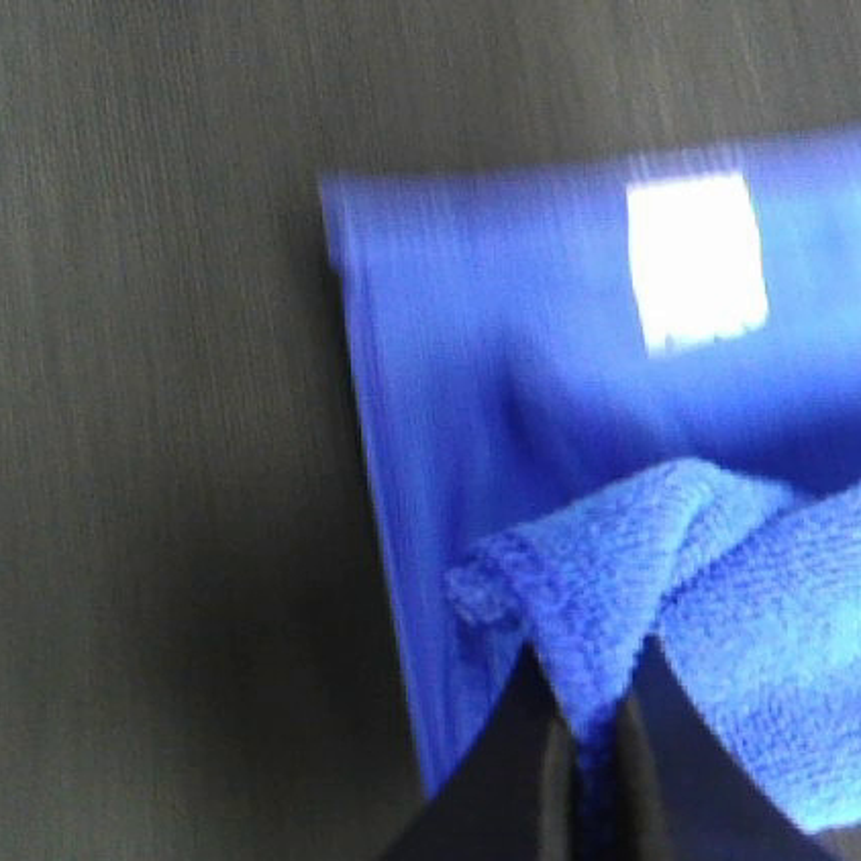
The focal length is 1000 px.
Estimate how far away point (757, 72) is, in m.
0.197
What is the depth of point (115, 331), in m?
0.169
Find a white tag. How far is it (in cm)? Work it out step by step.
Position in the image: (696, 260)
Opposite edges: (685, 178), (706, 344)
Size in the image = √((706 − 685)² + (344 − 178)²) = 167 px
Actual size ≈ 3.2 cm
Depth = focal length × actual size ÷ size in the image = 1000 × 3.2 ÷ 167 = 19.2 cm
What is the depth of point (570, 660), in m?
0.102
